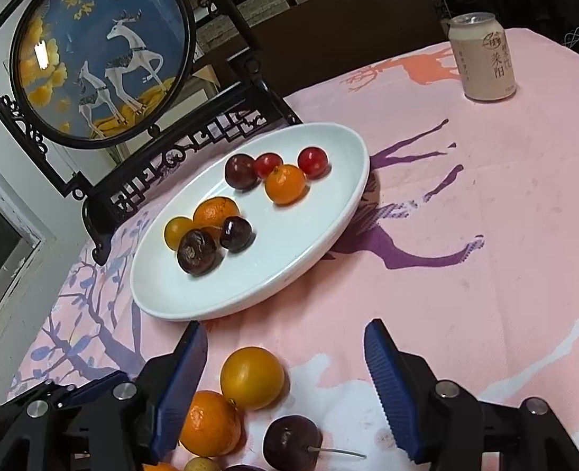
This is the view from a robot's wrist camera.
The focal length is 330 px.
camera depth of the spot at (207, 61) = 108.2 centimeters
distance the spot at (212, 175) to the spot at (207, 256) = 15.8 centimeters
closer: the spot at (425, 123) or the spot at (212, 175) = the spot at (425, 123)
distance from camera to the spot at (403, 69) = 43.1 centimeters
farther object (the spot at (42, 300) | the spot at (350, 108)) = the spot at (42, 300)
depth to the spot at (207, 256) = 27.2 centimeters
